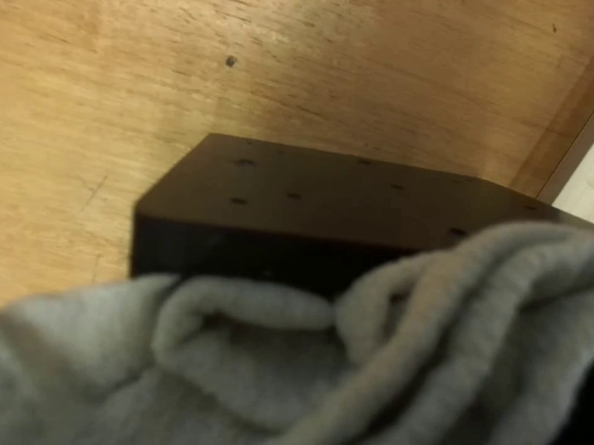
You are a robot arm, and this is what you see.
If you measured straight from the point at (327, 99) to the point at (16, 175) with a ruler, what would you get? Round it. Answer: ~14 cm
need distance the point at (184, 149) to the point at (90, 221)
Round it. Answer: About 5 cm apart.
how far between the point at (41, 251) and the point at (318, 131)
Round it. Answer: They're about 14 cm apart.
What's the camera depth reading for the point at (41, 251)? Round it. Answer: It's about 22 cm away.
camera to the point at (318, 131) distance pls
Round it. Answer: Looks like 21 cm.
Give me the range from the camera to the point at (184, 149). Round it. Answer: That's 21 cm.
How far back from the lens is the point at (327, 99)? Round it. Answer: Estimated at 21 cm.
